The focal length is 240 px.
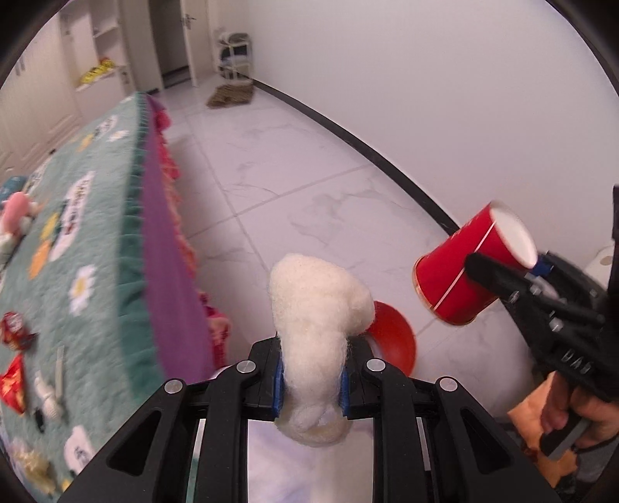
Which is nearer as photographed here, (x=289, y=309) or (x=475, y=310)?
(x=289, y=309)

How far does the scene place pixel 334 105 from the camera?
120.3cm

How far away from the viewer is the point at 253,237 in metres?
0.906

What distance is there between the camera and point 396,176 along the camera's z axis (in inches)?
42.90

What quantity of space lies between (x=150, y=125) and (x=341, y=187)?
2.879ft

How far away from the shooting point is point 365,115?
1.054m

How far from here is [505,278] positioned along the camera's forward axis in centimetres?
9.5

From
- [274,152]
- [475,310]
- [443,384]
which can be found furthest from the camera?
[274,152]

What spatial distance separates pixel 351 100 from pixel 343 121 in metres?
0.174

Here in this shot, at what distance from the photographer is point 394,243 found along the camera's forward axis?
0.921 m

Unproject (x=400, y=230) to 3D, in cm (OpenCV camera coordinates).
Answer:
(39.5, -15.3, 95.8)

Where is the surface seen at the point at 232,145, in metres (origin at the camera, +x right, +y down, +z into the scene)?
(-0.456, -0.725, 1.251)

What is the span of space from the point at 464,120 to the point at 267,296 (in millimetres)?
988

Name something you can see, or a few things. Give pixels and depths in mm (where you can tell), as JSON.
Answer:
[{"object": "white cotton wad", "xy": [317, 321], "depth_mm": 79}, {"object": "green flowered cover", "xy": [89, 248]}]

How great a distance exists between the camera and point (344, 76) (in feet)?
3.241

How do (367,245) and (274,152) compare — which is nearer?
(367,245)

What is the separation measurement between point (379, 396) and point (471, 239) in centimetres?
10.9

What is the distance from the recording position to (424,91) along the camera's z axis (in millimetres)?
689
